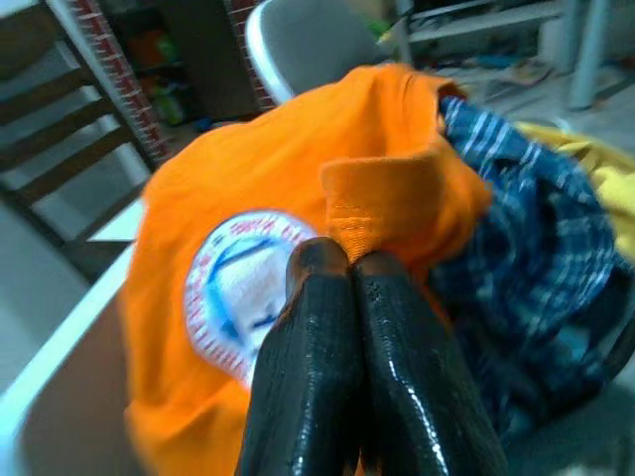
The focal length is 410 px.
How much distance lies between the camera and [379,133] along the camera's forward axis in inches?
6.88

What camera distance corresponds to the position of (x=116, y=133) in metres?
1.040

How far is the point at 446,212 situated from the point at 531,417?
0.523 feet

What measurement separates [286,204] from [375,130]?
51mm

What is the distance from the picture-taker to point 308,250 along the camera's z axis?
8.4 cm

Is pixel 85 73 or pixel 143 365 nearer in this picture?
pixel 143 365

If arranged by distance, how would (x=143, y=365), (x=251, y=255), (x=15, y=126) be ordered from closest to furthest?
(x=251, y=255) → (x=143, y=365) → (x=15, y=126)

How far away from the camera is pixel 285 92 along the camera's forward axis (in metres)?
0.516

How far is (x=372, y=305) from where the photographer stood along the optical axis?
0.067m

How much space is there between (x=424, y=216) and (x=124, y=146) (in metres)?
1.205

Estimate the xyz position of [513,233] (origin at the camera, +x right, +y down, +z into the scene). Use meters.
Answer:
(0.083, -0.002, 0.175)

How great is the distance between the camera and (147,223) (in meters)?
0.231

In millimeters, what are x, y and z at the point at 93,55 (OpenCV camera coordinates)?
(-613, -492, 1073)

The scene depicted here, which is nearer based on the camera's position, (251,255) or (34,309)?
(251,255)

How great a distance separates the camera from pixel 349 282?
0.075m

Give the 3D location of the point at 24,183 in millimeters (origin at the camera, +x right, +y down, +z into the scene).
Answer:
(-657, -120, 882)

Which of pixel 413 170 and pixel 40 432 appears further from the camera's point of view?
pixel 40 432

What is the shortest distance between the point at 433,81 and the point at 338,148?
63mm

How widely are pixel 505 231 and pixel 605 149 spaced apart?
0.171 metres

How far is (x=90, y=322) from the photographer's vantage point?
10.40 inches

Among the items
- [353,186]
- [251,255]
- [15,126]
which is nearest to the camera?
[353,186]

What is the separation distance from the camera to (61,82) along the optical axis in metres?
0.941

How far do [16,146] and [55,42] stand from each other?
0.280 meters
